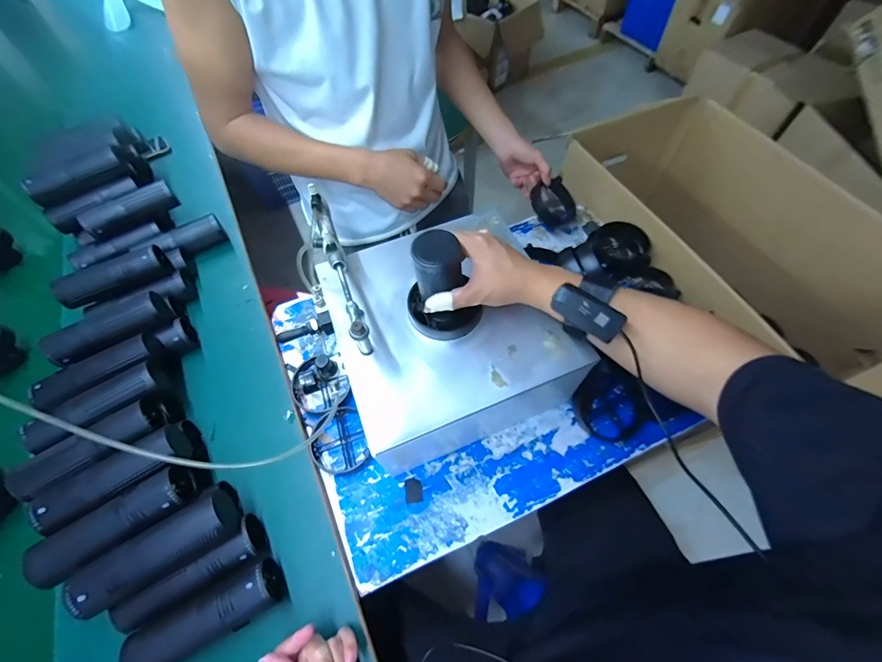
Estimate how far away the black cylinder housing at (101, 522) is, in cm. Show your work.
Edges: (25, 576), (194, 475)
Real span ≈ 23.7 cm
Span in pixels = √((194 - 25)² + (576 - 475)²) = 197 px
Focal length ≈ 380 px
Depth = focal length · real span / span in pixels = 380 · 23.7 / 197 = 45.7 cm
